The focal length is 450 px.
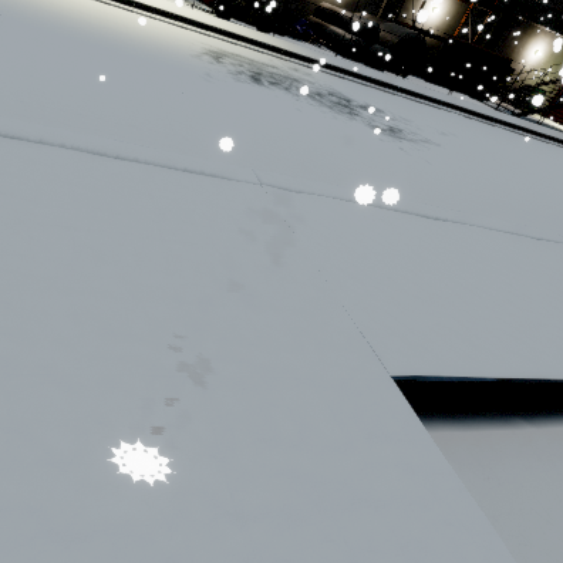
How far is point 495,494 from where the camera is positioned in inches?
123

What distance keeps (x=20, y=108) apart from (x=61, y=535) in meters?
4.69

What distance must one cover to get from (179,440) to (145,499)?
0.31 meters

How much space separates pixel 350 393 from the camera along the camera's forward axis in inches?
103

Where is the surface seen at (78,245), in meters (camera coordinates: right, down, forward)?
(-1.27, -0.23, 2.67)

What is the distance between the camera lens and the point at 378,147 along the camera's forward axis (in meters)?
9.34

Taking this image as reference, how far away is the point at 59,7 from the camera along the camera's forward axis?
9.62 m

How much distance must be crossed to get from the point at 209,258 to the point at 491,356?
2.17m

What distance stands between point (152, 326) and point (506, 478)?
259 centimetres

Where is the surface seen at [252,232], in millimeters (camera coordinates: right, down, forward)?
(-262, -400, 3721)

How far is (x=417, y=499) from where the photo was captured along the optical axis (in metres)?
2.20

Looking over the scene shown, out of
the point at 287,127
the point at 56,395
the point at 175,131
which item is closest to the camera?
the point at 56,395

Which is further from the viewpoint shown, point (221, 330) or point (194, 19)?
point (194, 19)

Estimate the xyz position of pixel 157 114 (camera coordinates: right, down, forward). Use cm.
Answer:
(-174, -231, 609)

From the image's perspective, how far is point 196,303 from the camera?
2694mm

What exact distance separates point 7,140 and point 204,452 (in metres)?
3.05

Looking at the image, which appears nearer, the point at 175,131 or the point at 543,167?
the point at 175,131

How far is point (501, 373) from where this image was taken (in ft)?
11.3

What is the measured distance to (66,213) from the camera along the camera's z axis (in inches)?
114

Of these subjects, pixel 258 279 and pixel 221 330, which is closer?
pixel 221 330

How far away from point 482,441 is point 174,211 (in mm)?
2826

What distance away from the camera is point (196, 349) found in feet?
7.80

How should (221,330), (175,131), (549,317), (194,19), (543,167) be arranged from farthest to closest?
(543,167) → (194,19) → (175,131) → (549,317) → (221,330)
